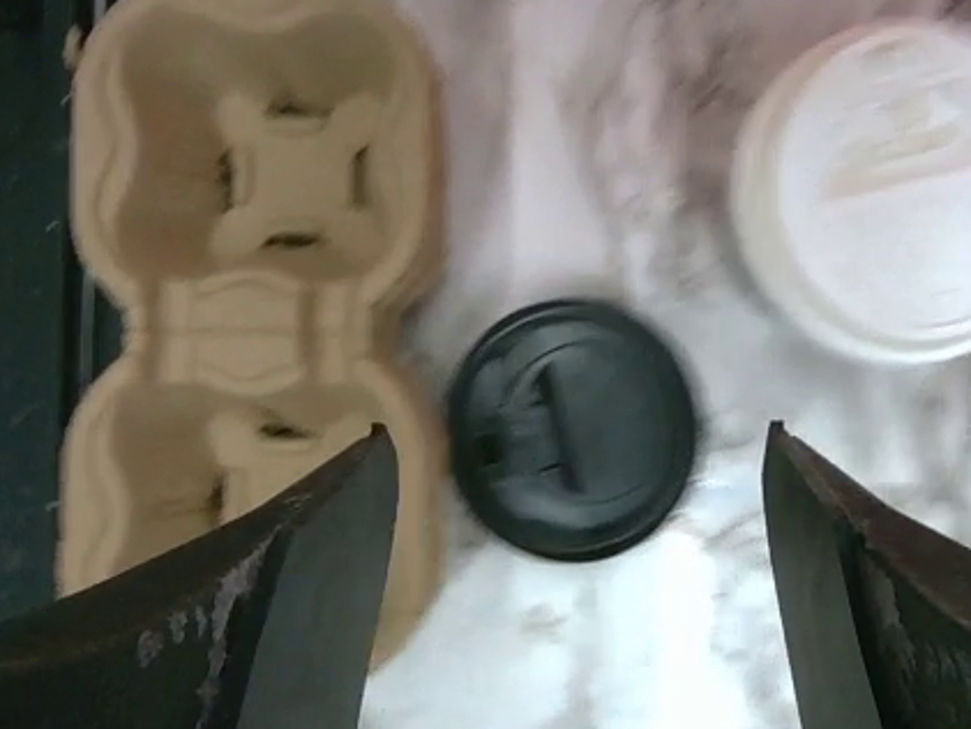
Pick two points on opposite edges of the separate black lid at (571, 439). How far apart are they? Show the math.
True span ≈ 9.2 cm
Edges: (571, 301), (571, 559)
Apparent span = 559 - 301 = 258 px
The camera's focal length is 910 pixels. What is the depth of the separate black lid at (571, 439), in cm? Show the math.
Distance from the camera = focal length · true span / apparent span = 910 · 9.2 / 258 = 32.4 cm
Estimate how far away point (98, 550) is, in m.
0.26
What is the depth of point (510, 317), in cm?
31.8
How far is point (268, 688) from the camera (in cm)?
9.5
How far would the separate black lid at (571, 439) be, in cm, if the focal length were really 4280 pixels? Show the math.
Distance from the camera = focal length · true span / apparent span = 4280 · 9.2 / 258 = 152.6 cm
